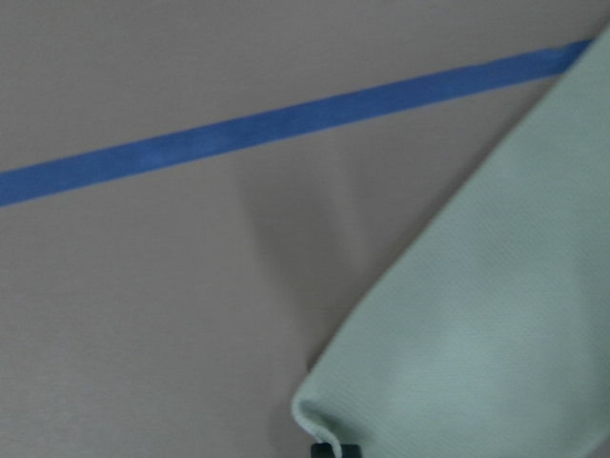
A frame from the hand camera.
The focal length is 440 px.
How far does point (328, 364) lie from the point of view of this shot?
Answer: approximately 18.0 centimeters
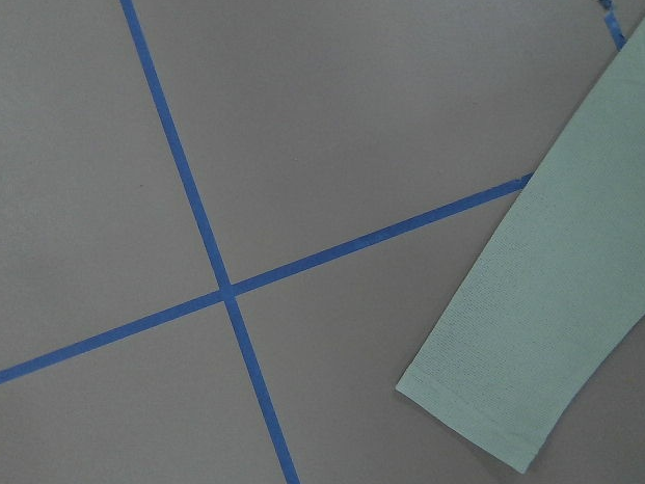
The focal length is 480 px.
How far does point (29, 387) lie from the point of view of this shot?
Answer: approximately 39.8 centimeters
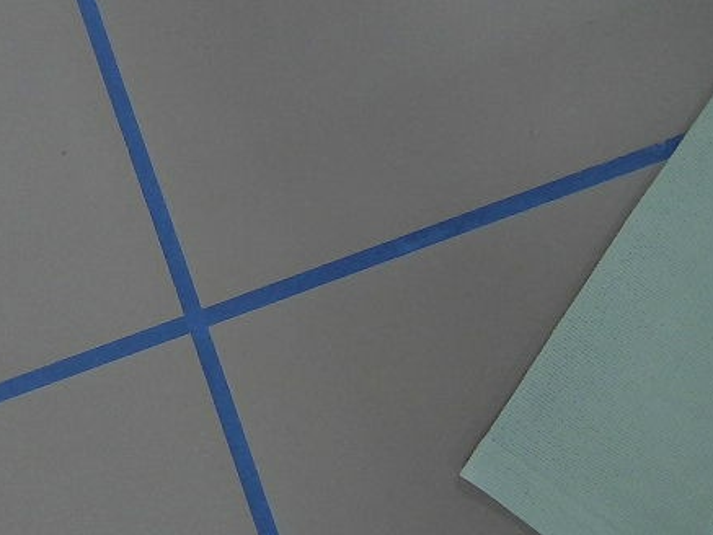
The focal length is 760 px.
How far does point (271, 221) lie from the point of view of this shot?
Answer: approximately 40.8 centimeters
